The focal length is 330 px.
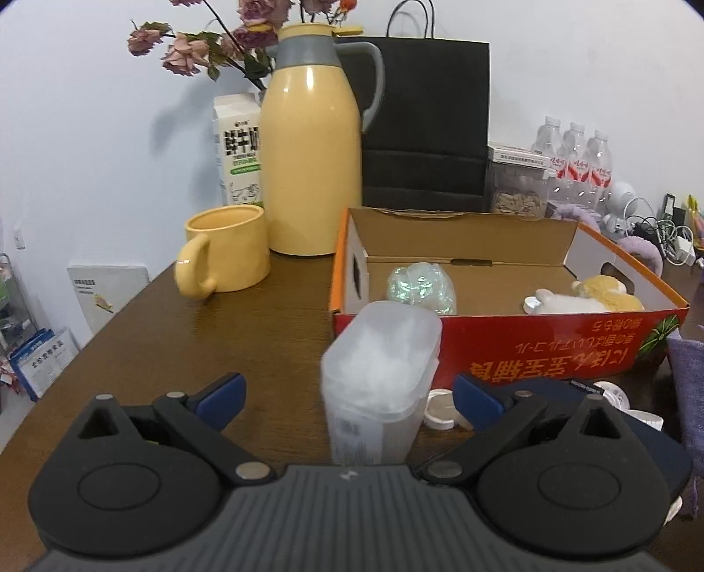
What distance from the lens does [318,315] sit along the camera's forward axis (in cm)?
31.1

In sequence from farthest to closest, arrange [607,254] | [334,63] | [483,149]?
1. [483,149]
2. [334,63]
3. [607,254]

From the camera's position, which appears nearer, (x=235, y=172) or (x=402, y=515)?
(x=402, y=515)

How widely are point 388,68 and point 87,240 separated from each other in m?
0.962

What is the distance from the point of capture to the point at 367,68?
434 millimetres

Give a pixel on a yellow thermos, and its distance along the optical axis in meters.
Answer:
(313, 167), 0.375 meters

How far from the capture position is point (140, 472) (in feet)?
0.163

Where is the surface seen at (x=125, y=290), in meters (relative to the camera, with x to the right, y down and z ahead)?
(-0.682, -0.012, 0.832)

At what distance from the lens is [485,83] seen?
400 millimetres

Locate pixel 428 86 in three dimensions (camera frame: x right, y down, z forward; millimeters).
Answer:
(123, -324, 430)

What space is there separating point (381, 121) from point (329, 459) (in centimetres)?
48.1

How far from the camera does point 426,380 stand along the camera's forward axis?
0.134 m

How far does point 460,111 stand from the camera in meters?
0.436

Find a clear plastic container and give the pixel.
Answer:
(379,379)

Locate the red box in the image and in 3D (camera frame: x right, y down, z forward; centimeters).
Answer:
(549, 348), at (13.6, 3.7, 19.2)

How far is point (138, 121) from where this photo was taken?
1.936 ft

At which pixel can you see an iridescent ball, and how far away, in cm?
(421, 287), 25.9 cm

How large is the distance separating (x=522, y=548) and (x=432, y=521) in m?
0.017

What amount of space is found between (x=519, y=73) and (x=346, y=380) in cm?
66.0

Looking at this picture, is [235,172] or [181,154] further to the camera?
[181,154]

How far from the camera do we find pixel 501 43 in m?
0.441
